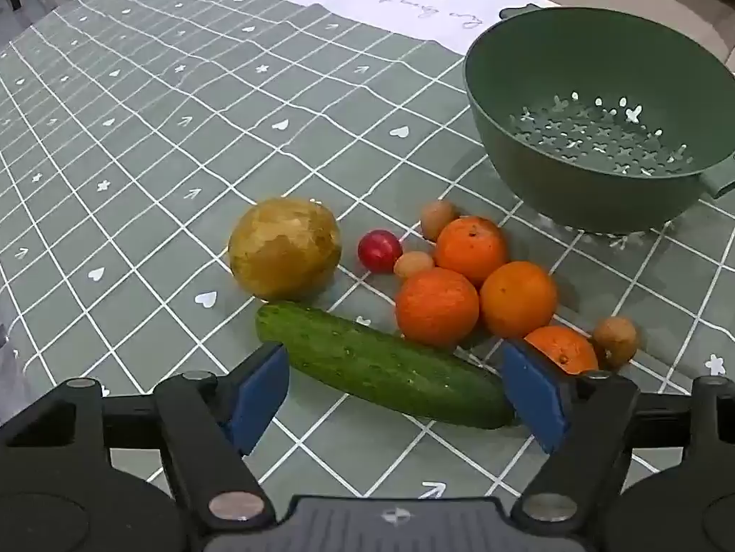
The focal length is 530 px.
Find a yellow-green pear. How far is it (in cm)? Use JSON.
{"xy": [283, 259], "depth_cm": 28.9}
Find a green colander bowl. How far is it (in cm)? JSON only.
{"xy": [607, 111], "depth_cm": 41.0}
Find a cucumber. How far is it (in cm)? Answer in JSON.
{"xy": [384, 365], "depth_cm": 25.6}
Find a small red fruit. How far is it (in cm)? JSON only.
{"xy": [378, 250], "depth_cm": 32.0}
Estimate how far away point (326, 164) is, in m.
0.403
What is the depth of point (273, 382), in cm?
12.1
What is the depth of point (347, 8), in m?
0.581
